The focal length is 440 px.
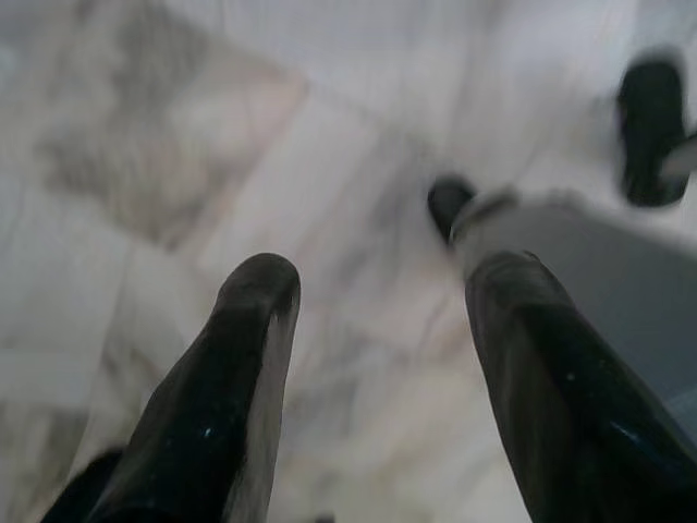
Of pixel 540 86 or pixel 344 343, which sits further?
pixel 344 343

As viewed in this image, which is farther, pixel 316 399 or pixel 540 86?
pixel 316 399

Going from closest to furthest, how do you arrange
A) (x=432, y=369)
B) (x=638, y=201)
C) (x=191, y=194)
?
(x=638, y=201)
(x=191, y=194)
(x=432, y=369)

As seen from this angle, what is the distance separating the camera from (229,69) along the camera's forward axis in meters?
0.546

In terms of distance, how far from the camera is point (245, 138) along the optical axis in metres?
0.568

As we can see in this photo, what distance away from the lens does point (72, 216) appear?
0.603 meters

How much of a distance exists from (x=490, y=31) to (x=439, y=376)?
1.550ft

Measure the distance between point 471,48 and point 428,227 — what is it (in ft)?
0.748

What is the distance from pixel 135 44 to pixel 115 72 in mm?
44

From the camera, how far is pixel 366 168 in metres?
0.579

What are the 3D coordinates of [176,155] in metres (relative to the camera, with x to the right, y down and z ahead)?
(-0.232, -0.142, 0.575)

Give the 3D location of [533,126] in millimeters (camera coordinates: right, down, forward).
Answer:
(233, -175, 562)

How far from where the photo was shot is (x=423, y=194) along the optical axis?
1.930 ft

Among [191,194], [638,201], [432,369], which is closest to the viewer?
[638,201]

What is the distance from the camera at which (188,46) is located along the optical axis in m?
0.540

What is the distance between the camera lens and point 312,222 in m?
0.598

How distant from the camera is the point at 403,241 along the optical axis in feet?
1.985

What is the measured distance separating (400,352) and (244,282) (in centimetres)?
58.5

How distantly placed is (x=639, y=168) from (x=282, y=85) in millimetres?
435

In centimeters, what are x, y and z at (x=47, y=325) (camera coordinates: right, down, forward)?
(-48.7, 10.0, 68.7)

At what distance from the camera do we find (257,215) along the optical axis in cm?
59.5
